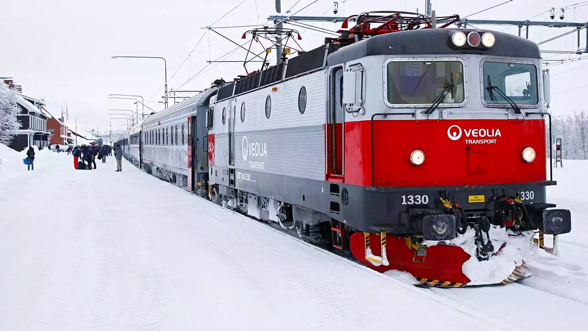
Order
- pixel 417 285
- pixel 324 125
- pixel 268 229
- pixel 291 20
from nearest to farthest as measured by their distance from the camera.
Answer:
pixel 417 285
pixel 324 125
pixel 268 229
pixel 291 20

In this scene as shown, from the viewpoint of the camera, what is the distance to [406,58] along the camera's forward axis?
6.91 metres

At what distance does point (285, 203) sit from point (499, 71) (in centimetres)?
490

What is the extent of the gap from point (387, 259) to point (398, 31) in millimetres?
2927

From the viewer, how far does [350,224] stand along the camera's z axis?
7.37m

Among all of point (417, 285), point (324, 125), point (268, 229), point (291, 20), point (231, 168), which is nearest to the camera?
point (417, 285)

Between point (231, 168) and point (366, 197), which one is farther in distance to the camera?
point (231, 168)

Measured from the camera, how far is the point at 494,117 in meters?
6.96

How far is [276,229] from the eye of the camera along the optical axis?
11.1 metres

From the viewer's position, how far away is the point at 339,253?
9021 millimetres

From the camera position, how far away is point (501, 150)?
7.01 m

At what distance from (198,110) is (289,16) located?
14.6ft

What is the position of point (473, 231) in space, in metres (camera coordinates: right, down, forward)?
(2.23, 0.82, 6.82)

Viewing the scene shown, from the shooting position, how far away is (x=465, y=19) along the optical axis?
1679cm

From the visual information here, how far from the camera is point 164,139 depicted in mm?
25673

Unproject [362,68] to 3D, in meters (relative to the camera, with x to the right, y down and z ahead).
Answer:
(0.87, -1.23, 7.01)

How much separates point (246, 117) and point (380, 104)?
591 centimetres

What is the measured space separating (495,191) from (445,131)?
101 centimetres

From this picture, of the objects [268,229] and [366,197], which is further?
[268,229]

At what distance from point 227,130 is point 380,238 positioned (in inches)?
307

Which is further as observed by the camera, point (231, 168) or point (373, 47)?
point (231, 168)

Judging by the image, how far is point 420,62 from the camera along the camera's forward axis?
22.8 ft

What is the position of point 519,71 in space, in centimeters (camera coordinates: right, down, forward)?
(296, -124, 722)
